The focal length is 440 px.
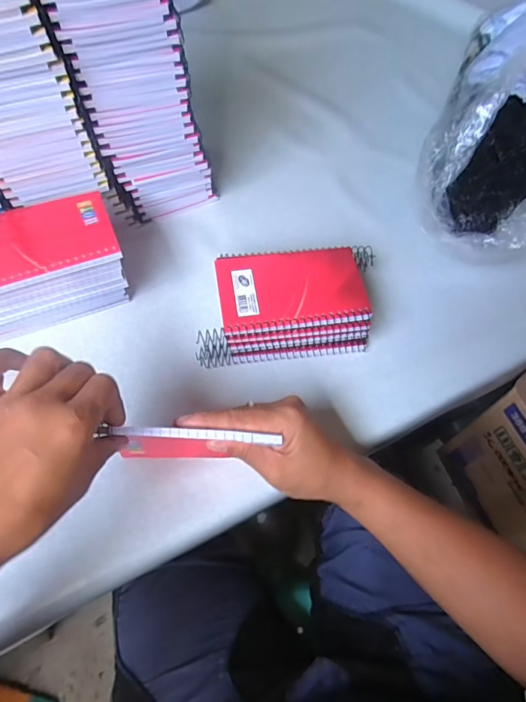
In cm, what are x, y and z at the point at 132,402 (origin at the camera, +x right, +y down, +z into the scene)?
(-11.6, 4.6, 39.2)

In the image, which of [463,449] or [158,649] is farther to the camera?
[463,449]

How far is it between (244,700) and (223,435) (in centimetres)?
25.0

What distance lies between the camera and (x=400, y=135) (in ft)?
1.860

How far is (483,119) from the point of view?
0.428 meters

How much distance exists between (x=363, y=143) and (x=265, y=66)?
233 millimetres

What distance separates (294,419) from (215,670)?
0.266 m

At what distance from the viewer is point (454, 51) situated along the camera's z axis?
26.73 inches

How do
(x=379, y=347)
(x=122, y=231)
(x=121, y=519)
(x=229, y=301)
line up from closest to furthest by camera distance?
(x=121, y=519)
(x=229, y=301)
(x=379, y=347)
(x=122, y=231)

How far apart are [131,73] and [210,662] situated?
521 mm

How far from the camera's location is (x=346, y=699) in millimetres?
360

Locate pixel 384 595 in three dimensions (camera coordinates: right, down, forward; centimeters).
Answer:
(12.2, 24.6, 44.2)

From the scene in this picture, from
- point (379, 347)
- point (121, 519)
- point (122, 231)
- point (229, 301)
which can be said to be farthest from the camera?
point (122, 231)

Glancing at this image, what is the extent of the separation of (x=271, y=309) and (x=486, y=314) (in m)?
0.231

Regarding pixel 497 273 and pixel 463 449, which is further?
pixel 463 449

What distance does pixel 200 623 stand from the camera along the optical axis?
42.9 centimetres

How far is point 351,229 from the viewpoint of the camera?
49.7 centimetres

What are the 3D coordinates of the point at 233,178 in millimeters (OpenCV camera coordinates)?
(-36, -208, 531)

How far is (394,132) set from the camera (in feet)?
1.878

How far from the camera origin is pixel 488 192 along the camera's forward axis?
0.486 meters

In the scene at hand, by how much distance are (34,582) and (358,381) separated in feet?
1.010

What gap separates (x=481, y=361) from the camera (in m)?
0.428

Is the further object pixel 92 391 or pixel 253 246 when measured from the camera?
pixel 253 246
